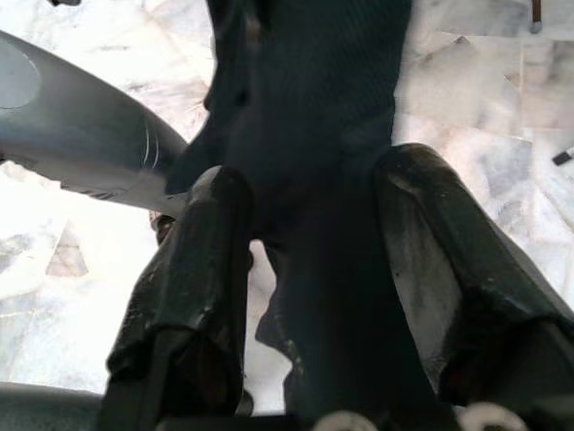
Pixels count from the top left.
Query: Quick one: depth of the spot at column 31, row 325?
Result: Estimated at 0.882 meters.
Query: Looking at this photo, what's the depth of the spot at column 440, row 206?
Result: I'd estimate 0.068 meters.
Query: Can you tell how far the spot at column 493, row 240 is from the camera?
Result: The camera is 0.063 meters from the spot at column 493, row 240.
